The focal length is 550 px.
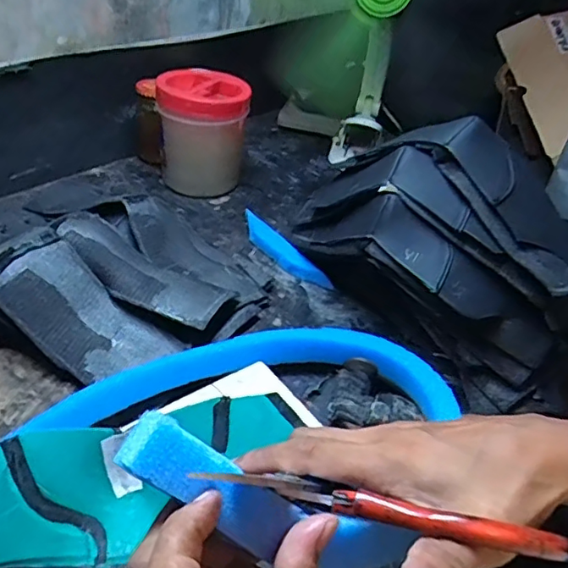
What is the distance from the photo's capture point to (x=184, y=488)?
208 millimetres

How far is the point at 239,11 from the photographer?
2.838 feet

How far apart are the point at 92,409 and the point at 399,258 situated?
0.287 m

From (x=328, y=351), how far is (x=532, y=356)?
0.598ft

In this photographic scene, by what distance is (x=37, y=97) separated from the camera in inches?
26.65

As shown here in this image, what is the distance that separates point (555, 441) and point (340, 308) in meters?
0.335

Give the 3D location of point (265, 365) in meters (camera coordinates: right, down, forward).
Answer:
(-0.017, 0.072, 0.489)

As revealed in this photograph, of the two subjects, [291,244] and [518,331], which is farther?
[291,244]

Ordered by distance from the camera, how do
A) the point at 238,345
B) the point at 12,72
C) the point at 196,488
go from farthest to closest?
the point at 12,72 > the point at 238,345 > the point at 196,488

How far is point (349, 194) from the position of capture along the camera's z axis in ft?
1.778

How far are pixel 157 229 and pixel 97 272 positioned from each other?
0.097m

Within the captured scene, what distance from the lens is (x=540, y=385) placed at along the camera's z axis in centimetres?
51.3

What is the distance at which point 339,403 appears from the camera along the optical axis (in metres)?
0.455

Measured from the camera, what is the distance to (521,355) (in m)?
0.501

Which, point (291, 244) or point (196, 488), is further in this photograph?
point (291, 244)

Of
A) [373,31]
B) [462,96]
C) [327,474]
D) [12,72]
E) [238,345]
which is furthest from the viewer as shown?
[462,96]

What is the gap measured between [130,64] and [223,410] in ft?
1.887

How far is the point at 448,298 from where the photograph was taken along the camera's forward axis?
47.4 centimetres

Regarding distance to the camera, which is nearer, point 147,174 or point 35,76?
point 35,76

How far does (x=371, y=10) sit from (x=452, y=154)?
0.298 meters

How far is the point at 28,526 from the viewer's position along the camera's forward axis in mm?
320

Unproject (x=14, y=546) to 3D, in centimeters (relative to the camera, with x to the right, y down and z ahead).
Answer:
(-15.3, 14.8, 31.4)

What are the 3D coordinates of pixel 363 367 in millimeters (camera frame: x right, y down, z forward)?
(70, 74, 491)
